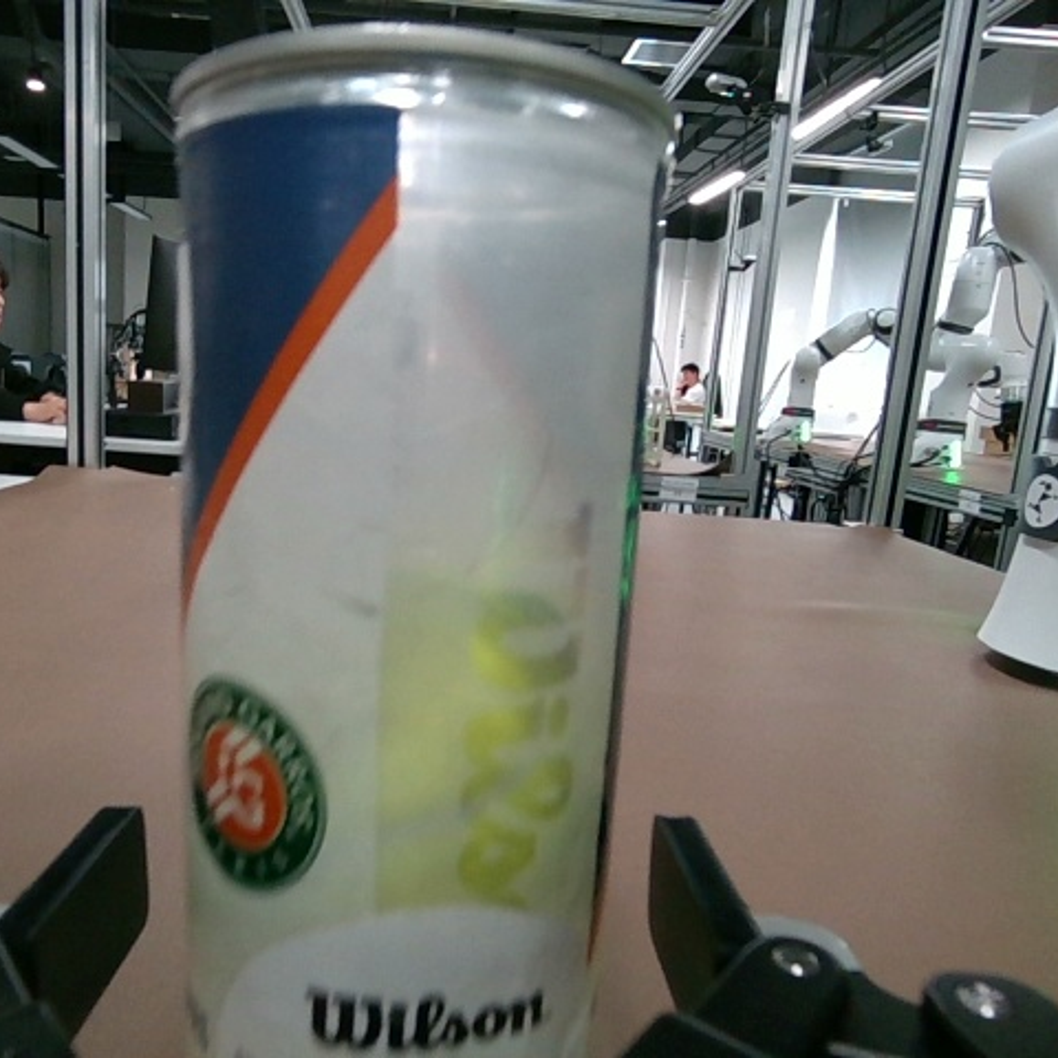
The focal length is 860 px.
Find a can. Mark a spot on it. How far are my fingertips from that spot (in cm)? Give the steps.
Where the fingertips would meet: pixel (398, 861), depth ≈ 16.4 cm
Can: pixel (413, 554), depth ≈ 10.7 cm
Ahead = object depth − fingertip depth = 10.7 − 16.4 = -5.7 cm
Right of the fingertips ≈ 0.5 cm
Down from the fingertips ≈ -6.0 cm
Distance = √(ahead² + right² + down²) = √((-5.7)² + 0.5² + (-6.0)²) = 8.3 cm
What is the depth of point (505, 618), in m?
0.11
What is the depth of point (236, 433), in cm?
10.9
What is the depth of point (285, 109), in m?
0.10
